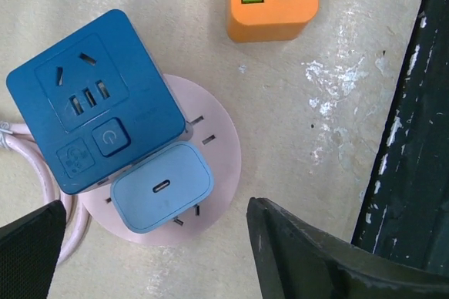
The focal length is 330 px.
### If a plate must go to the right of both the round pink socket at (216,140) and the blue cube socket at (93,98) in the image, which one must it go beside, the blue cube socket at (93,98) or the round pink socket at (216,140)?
the round pink socket

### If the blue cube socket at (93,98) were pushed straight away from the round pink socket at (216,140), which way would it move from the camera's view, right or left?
left

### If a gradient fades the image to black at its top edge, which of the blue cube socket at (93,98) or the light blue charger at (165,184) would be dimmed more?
the blue cube socket

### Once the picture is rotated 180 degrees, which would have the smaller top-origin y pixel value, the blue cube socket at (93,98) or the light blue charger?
the light blue charger

